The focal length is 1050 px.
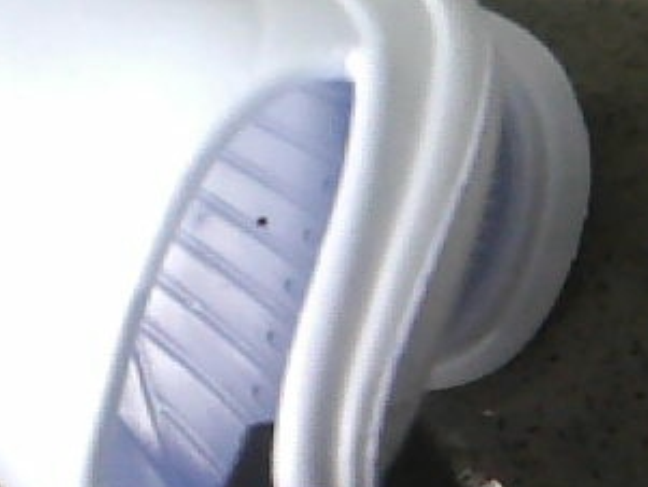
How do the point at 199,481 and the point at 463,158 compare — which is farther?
the point at 199,481

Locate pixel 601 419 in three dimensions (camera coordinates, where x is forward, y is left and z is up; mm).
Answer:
(189, -49, -31)

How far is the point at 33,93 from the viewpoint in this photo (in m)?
0.164

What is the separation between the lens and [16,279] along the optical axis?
0.159m

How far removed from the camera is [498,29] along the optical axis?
237 millimetres

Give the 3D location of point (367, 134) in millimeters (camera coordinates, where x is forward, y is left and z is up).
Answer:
(110, -5, 11)

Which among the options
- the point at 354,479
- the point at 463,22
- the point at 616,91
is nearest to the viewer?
the point at 354,479

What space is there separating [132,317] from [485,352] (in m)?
0.086

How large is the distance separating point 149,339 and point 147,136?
1.33 inches

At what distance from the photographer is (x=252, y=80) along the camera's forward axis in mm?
138

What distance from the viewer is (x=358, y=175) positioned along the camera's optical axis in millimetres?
107

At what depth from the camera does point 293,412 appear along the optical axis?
0.098 m

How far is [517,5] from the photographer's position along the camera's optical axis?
24.7cm

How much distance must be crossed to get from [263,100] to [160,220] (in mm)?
21

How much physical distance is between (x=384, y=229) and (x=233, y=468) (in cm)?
2.7

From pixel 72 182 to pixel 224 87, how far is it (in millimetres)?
29

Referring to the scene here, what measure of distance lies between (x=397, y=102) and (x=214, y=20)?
0.151ft

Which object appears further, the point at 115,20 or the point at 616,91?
the point at 616,91

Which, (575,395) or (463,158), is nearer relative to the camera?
(463,158)

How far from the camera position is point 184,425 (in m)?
0.155

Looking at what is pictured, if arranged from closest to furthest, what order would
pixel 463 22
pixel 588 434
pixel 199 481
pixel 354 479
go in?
pixel 354 479
pixel 463 22
pixel 199 481
pixel 588 434

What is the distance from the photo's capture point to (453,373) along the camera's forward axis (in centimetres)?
21.2

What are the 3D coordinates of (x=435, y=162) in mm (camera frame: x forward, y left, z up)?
(107, -11, 8)
